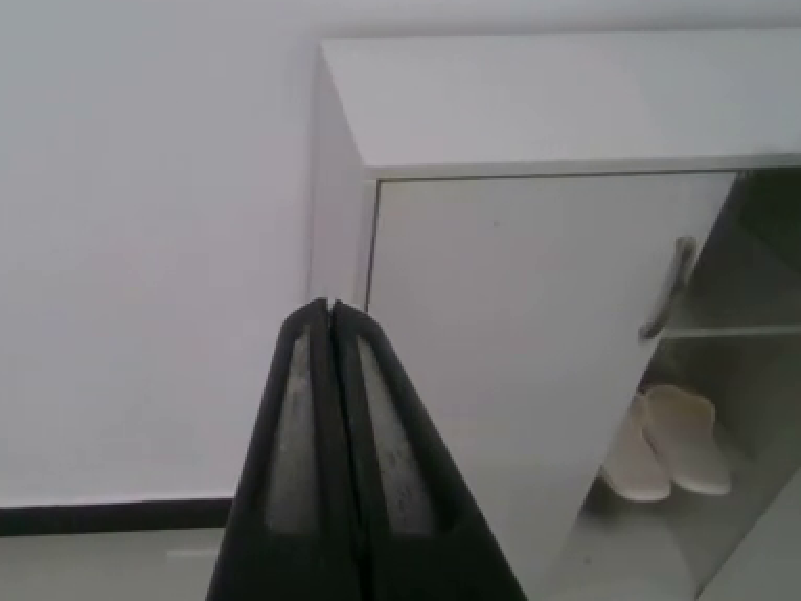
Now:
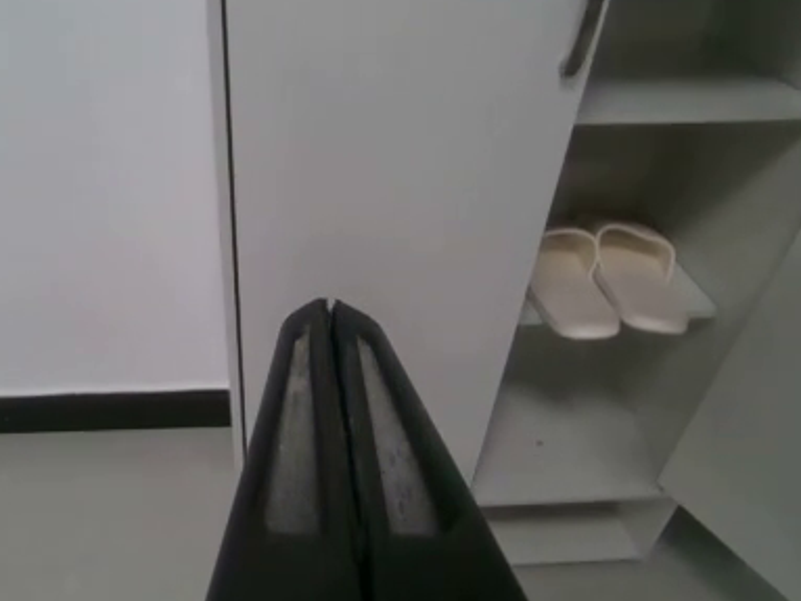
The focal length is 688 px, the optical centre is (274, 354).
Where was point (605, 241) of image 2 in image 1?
[655, 401]
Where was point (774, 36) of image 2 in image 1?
out of view
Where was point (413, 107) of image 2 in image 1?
[518, 367]
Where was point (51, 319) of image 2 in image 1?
[139, 442]
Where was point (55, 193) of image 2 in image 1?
[153, 345]
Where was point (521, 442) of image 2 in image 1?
[572, 560]
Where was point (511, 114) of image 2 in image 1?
[600, 367]
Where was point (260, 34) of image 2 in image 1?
[399, 329]
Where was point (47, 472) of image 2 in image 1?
[131, 573]
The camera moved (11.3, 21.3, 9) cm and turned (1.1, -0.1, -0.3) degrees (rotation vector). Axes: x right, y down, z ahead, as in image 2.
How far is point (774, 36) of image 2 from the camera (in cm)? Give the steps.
Match in image 1: out of view, so can't triangulate
Depth by eye ≈ 68.5 cm
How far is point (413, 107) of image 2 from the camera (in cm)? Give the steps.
Match in image 1: (518, 367)
Lens distortion: small
Corrected for the turn = (518, 367) rotated by (-1.1, 0.1, 0.3) degrees = (519, 382)
Shift in y = 382 - 107 = 275 px
Pixels from centre = 382 - 354 = 28 px
Depth = (focal length × move down - pixels from centre × move ahead) / shift = (688 × 21.3 - 28 × 9) / 275 = (14654.4 - 252) / 275 = 14402.4 / 275 = 52.4 cm
